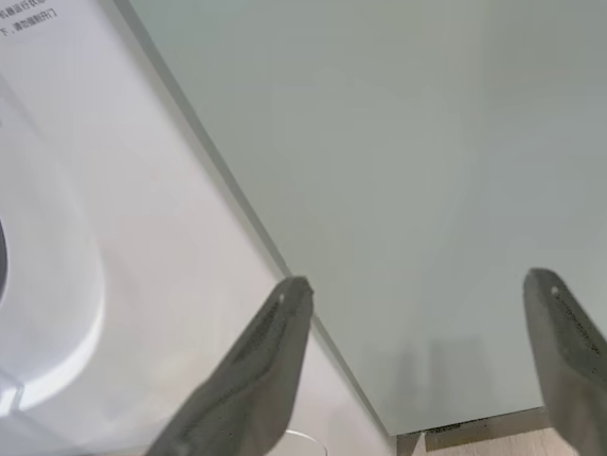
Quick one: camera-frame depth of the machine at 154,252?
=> Estimated at 34.4 centimeters.
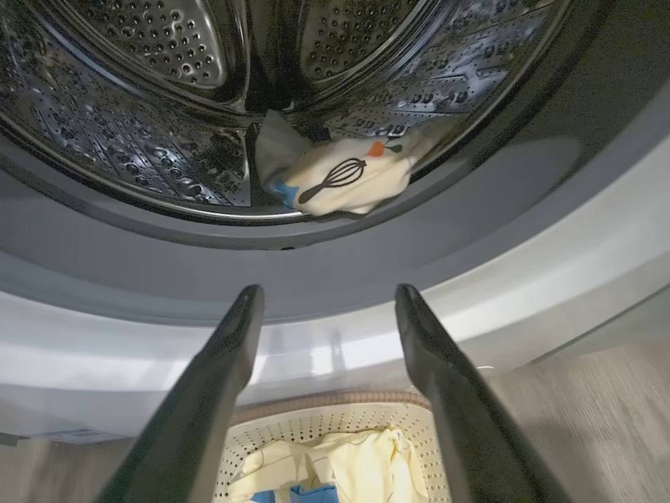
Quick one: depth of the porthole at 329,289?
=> Estimated at 23.3 centimeters.
